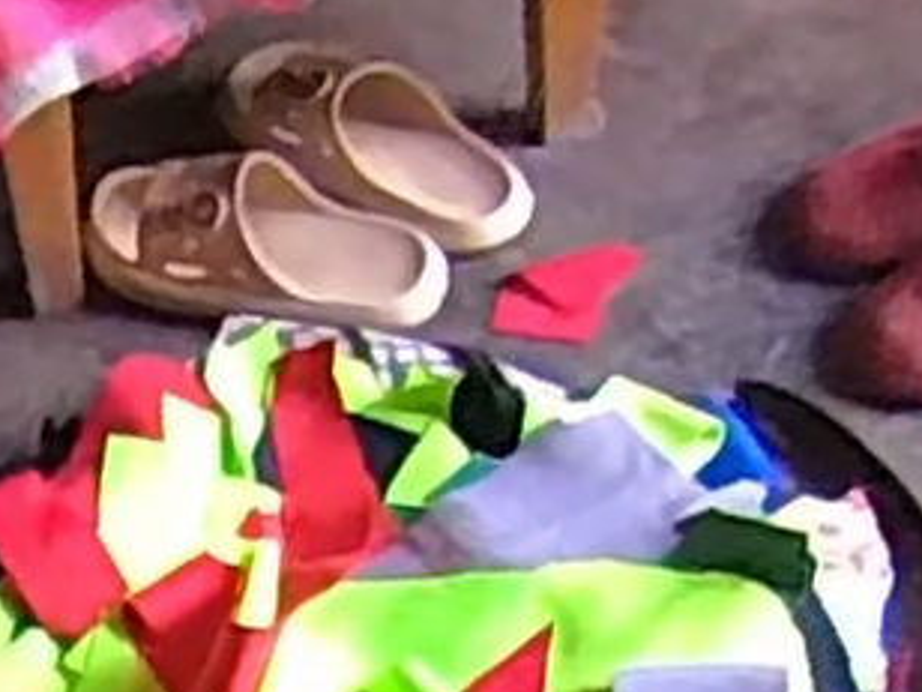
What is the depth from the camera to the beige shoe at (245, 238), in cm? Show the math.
Edge pixels: (83, 229), (448, 257)
Real span across the line of sight ≈ 22.2 cm
Span in the image = sqrt((448 - 83)^2 + (257 - 229)^2) = 366 px
Focal length ≈ 2100 px
Distance = focal length * real span / span in the image = 2100 * 22.2 / 366 = 127.4 cm
